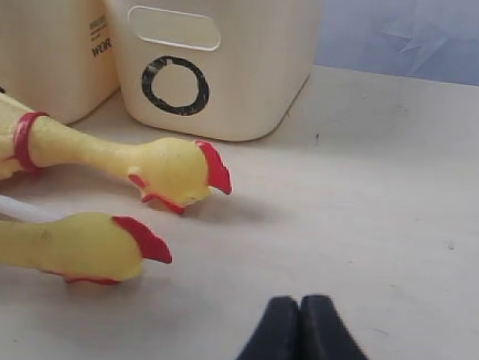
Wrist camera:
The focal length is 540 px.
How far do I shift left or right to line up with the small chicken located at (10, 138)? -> Left by 0.215 meters.
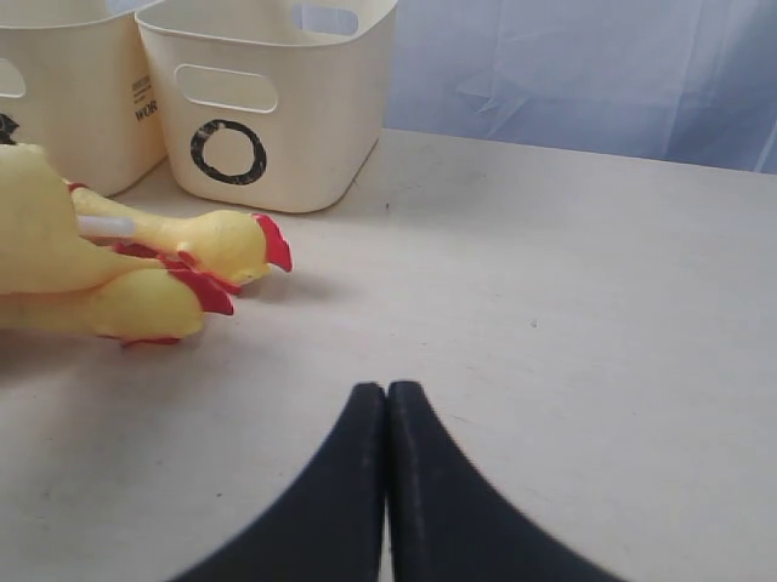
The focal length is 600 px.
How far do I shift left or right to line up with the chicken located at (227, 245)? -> Left by 0.102 meters.
